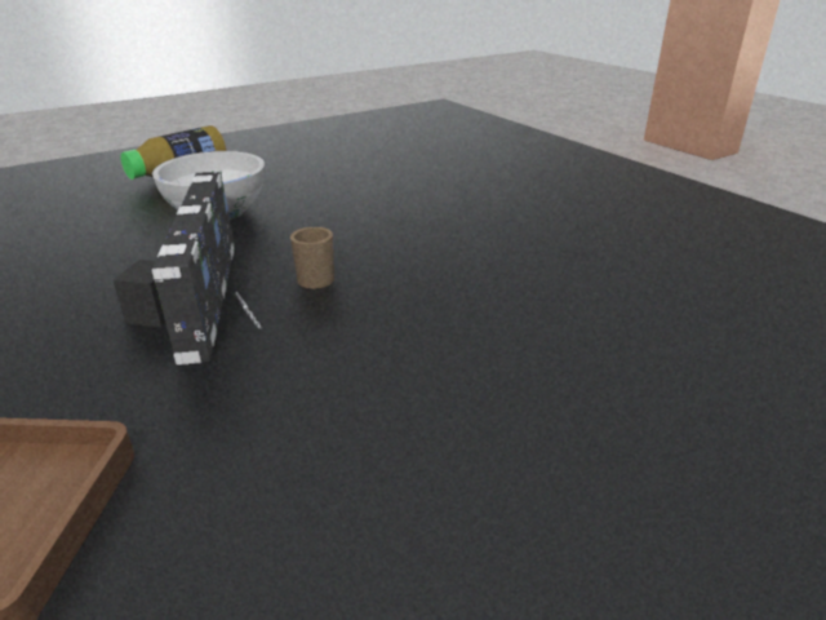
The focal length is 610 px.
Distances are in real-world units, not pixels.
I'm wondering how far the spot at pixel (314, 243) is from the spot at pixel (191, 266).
11.3 centimeters

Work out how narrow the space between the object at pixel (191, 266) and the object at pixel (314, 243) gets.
5.5 centimeters

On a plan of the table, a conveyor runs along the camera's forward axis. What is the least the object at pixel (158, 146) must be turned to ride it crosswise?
46 deg

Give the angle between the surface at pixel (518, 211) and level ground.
0 deg

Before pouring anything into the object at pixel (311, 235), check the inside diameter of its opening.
2.7 centimeters

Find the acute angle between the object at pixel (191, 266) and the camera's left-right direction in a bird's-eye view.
81 deg

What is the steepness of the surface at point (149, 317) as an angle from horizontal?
90 deg

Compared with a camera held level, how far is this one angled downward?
31 deg

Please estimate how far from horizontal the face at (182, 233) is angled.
0 deg

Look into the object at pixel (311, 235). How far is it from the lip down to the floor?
3.1 centimeters

